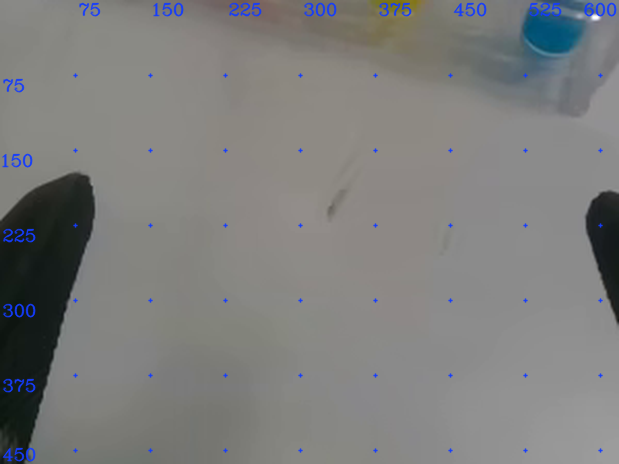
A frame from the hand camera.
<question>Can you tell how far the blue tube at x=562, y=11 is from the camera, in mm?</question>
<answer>291 mm</answer>
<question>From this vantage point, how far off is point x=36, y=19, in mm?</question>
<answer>351 mm</answer>
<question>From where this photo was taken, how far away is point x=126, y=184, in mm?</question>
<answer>318 mm</answer>
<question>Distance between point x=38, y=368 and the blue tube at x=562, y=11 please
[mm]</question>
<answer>270 mm</answer>
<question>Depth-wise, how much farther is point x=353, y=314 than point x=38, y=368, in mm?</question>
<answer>202 mm</answer>
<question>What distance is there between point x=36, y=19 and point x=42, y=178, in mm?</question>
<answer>94 mm</answer>
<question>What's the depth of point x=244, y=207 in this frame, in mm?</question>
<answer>314 mm</answer>
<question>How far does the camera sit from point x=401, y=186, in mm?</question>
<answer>317 mm</answer>
